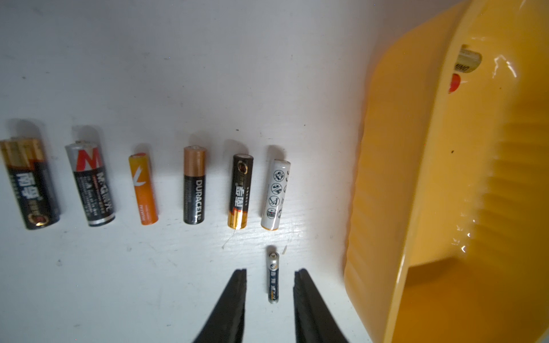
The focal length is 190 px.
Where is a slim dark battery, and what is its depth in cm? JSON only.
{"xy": [83, 151], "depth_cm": 10.7}
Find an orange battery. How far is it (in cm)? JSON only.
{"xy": [138, 160], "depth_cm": 11.7}
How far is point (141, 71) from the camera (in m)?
0.113
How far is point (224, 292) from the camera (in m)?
0.077
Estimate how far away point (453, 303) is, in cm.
18.5
